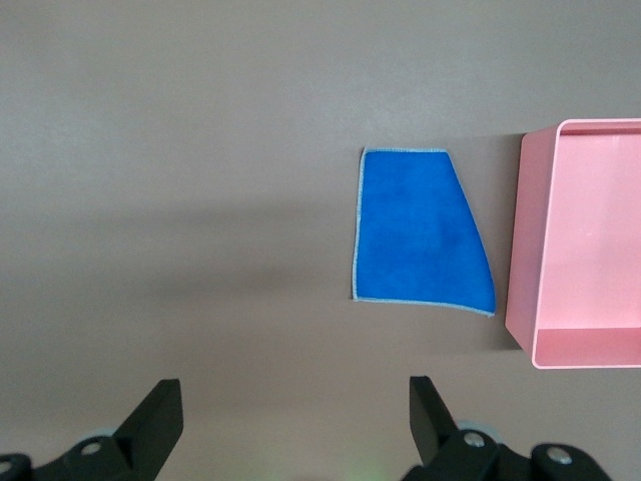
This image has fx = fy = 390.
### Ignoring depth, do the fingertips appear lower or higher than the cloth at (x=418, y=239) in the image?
Lower.

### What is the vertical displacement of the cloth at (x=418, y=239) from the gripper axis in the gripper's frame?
Up by 1.4 cm.

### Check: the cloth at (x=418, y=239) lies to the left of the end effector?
No.

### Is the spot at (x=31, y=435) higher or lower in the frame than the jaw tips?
Lower.

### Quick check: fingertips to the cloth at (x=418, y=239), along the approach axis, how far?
42.0 cm.

